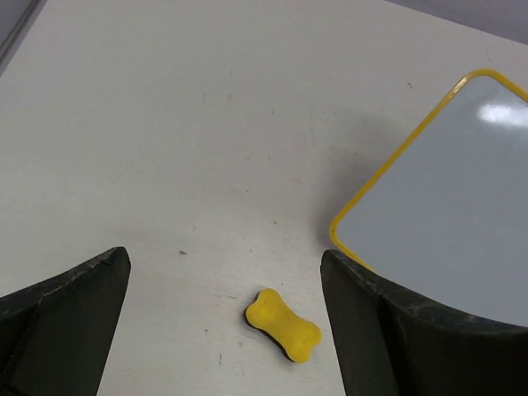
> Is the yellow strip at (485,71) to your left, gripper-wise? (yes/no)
No.
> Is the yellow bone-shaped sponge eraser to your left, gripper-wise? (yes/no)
No.
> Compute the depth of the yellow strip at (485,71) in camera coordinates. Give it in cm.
30.8
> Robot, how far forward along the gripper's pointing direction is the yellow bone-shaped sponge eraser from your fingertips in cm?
5.8
